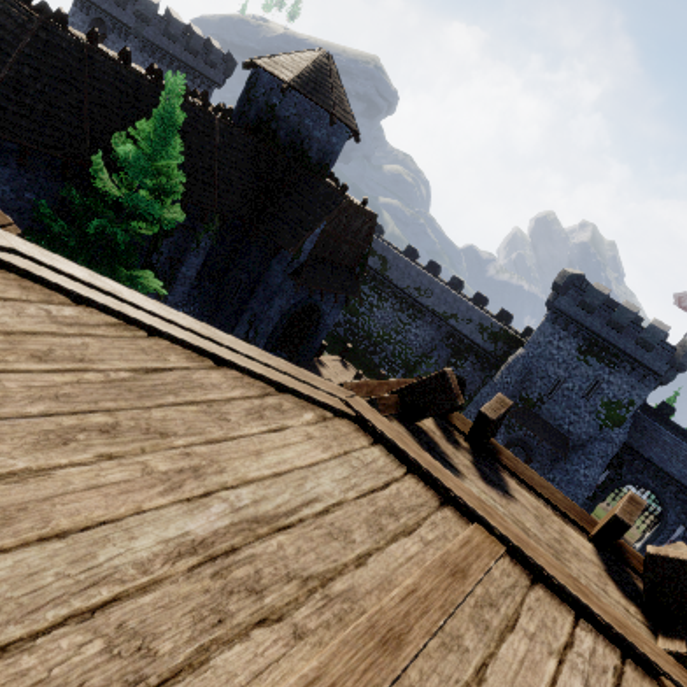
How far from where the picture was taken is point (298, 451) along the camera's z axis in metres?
3.03

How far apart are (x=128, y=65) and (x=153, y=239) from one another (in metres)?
5.96

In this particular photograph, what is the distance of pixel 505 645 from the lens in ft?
7.82

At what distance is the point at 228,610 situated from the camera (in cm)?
179

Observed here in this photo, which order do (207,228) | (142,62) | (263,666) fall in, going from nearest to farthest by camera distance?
(263,666) → (207,228) → (142,62)

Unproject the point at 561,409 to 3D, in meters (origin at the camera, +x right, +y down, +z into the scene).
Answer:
(17.70, 5.49, 44.05)

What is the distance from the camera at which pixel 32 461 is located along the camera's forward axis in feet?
6.49

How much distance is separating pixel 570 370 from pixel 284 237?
28063mm

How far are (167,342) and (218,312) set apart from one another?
2577 centimetres

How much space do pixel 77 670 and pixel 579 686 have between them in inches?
86.1

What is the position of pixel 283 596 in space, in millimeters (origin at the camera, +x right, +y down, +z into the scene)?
(-221, 938, 1978)

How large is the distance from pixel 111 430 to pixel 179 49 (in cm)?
6197

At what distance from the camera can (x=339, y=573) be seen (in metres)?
2.27

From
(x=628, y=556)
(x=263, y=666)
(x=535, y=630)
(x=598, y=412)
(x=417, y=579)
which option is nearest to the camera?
(x=263, y=666)

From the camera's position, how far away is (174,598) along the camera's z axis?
5.69 ft

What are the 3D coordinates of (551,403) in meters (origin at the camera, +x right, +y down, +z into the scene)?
(16.98, 5.11, 44.49)

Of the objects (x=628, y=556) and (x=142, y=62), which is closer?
(x=628, y=556)

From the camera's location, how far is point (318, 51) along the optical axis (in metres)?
29.0

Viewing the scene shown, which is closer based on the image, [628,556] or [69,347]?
[69,347]

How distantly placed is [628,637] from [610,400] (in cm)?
4390

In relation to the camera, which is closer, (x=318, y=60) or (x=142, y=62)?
(x=318, y=60)

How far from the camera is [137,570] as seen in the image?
1.76 meters

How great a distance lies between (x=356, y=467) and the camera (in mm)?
3215
